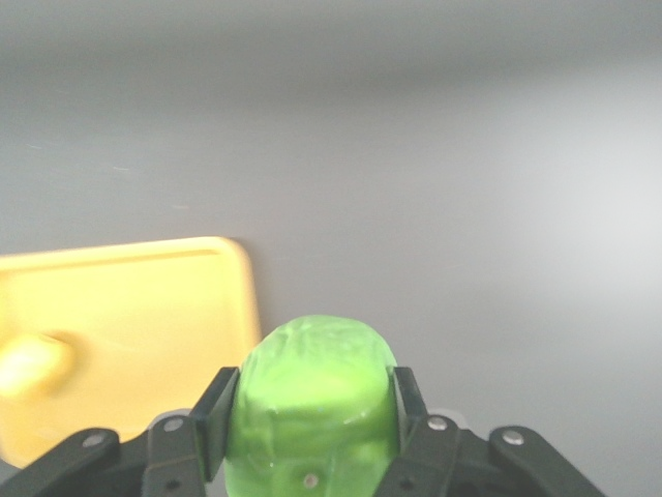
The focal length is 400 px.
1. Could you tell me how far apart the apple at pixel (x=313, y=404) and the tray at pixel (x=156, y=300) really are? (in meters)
It's about 0.422 meters.
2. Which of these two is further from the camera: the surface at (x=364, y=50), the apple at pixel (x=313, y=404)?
I'd go with the surface at (x=364, y=50).
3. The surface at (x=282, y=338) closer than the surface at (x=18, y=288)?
Yes.
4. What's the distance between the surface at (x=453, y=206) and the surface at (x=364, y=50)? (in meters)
Looks like 0.203 meters.
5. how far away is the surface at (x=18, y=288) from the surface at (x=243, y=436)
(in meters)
They're about 0.510 meters apart.
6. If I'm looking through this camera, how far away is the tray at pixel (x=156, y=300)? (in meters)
Roughly 0.483 meters from the viewpoint.
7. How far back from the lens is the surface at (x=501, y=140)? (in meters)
About 0.457 meters.
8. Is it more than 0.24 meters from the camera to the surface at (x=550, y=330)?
Yes.
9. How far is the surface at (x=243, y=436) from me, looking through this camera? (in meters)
Maybe 0.120 meters.
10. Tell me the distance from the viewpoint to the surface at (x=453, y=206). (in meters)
Somewhere near 0.466 meters.
